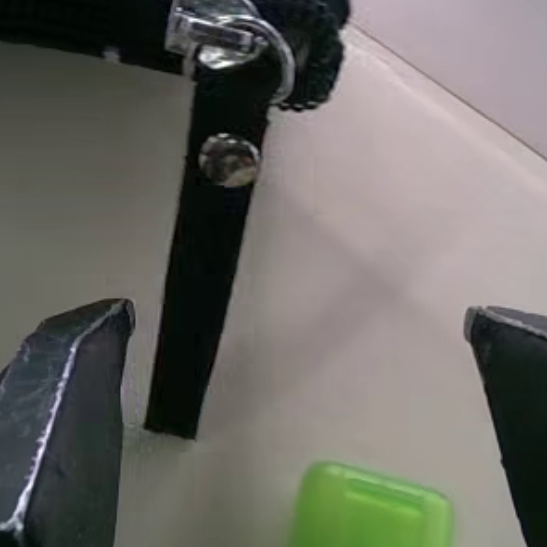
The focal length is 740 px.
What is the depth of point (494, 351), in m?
0.10
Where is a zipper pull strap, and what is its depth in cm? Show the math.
Position in the image: (219, 30)
Opposite edges: (170, 19), (295, 61)
Size in pixels = sqrt((295 - 170)^2 + (61 - 19)^2) = 132 px
Actual size ≈ 1.6 cm
Distance = focal length * actual size / size in pixels = 740 * 1.6 / 132 = 9.0 cm
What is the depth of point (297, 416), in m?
0.12
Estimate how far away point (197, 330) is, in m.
0.10
